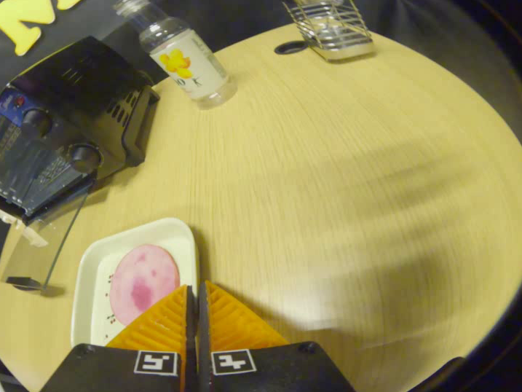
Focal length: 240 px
farther target (point (221, 51), point (107, 316)): point (221, 51)
point (244, 171) z distance from camera: 19.7cm
the oven at (67, 118) z-depth: 16.5cm
how much farther point (55, 49) is than point (251, 128): 8.0cm
the white tray at (90, 278) camera distance: 17.2cm
point (55, 49) to the oven at (67, 118) straight line: 48.3cm
distance camera to point (388, 257): 12.1cm
